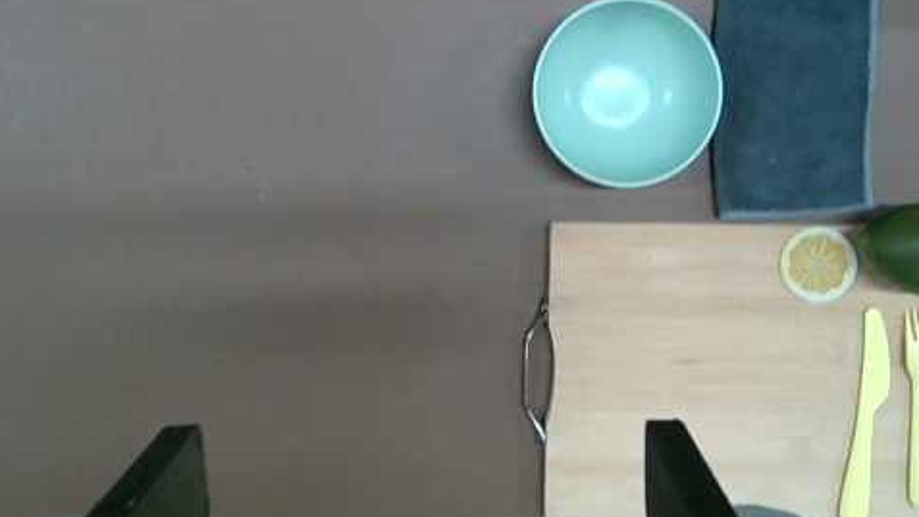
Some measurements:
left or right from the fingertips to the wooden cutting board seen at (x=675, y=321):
right
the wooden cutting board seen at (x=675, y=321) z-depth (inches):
22.5
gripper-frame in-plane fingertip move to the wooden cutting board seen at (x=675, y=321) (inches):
6.6 to the right, then 4.3 down
